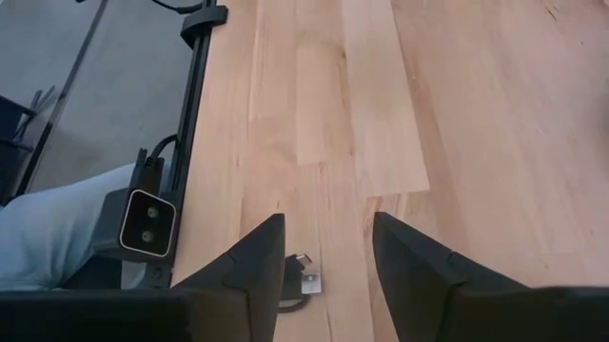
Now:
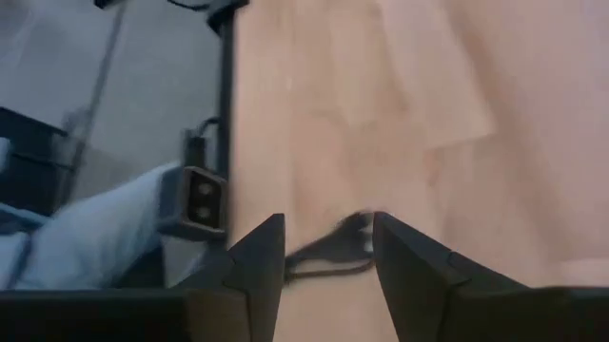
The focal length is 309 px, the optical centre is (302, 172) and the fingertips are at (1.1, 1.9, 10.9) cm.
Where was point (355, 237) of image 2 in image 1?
[295, 277]
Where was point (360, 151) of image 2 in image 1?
[306, 192]
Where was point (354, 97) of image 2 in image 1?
[308, 136]
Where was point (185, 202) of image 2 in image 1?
[127, 226]
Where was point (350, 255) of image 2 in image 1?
[286, 294]
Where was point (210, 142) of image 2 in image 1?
[167, 160]
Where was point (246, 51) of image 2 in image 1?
[216, 72]
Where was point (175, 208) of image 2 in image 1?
[117, 231]
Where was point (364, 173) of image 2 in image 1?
[308, 215]
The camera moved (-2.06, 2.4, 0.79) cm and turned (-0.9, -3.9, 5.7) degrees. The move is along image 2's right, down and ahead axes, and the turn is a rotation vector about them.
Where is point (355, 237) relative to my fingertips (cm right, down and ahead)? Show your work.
Same point in image 1: (295, 277)
Lens distortion: small
Corrected for the turn = (295, 277) rotated by (0.9, 3.9, -5.7) degrees = (326, 271)
Disparity in y = 271 - 237 = 34 px
Pixels from centre = 271 - 172 = 99 px
Depth = (focal length * move down - pixels from centre * move ahead) / disparity = (309 * 2.4 - 99 * 0.79) / 34 = (741.6 - 78.21) / 34 = 663.39 / 34 = 19.5 cm
Right of the camera = (x - centre x) * depth / focal length = (355 - 302) * 19.5 / 309 = 3.3 cm
Down from the camera = (y - centre y) * depth / focal length = (237 - 172) * 19.5 / 309 = 4.1 cm
From the fingertips = (right, down, depth) - fingertips = (3.3, 4.1, 19.5) - (1.1, 1.9, 10.9) = (2.2, 2.2, 8.6) cm
Between the fingers? no
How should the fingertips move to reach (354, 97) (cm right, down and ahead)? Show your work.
Same point in image 1: (308, 136)
Lens distortion: small
Corrected for the turn = (308, 136) rotated by (0.9, 3.9, -5.7) degrees = (325, 129)
Disparity in y = 129 - 97 = 32 px
Pixels from centre = 129 - 172 = -43 px
Depth = (focal length * move down - pixels from centre * move ahead) / disparity = (309 * 2.4 - (-43) * 0.79) / 32 = (741.6 - (-33.97)) / 32 = 775.57 / 32 = 24.2 cm
Right of the camera = (x - centre x) * depth / focal length = (354 - 302) * 24.2 / 309 = 4.1 cm
Down from the camera = (y - centre y) * depth / focal length = (97 - 172) * 24.2 / 309 = -5.9 cm
From the fingertips = (right, down, depth) - fingertips = (4.1, -5.9, 24.2) - (1.1, 1.9, 10.9) = (3.0, -7.8, 13.3) cm
Between the fingers? no
